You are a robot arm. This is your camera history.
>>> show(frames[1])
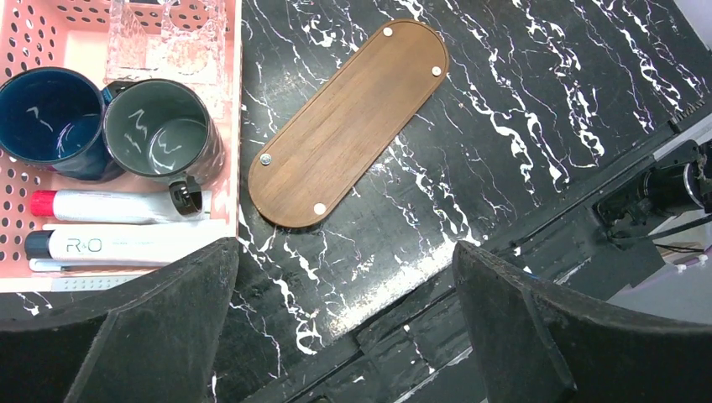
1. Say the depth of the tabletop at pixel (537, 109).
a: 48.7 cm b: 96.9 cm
a
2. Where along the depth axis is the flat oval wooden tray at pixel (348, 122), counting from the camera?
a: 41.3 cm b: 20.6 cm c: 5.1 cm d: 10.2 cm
a
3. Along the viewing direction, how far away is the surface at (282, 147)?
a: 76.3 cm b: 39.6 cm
b
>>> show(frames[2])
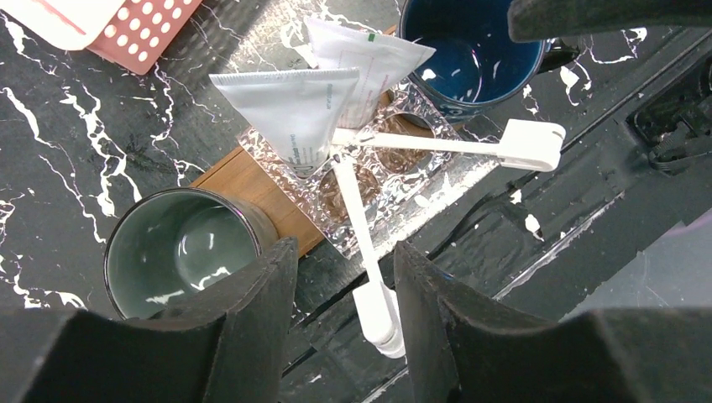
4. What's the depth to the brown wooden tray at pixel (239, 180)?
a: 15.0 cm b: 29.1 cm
b
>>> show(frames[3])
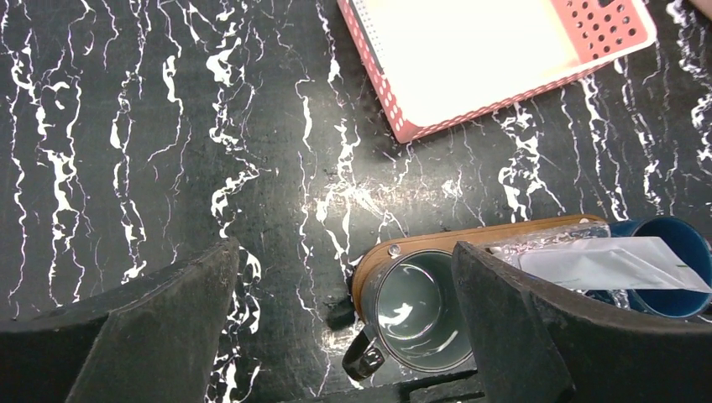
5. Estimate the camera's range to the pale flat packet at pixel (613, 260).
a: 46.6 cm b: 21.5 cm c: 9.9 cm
b
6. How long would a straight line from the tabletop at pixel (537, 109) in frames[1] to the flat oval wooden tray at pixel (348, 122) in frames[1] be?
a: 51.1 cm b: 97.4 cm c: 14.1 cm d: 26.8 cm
d
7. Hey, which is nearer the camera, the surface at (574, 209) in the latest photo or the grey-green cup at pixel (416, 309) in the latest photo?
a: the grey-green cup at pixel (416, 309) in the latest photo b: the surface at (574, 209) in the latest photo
a
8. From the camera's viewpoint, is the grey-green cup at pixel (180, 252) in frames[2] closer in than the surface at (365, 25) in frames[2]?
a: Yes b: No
a
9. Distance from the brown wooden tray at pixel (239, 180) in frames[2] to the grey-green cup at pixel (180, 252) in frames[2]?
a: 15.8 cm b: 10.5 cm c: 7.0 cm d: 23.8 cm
c
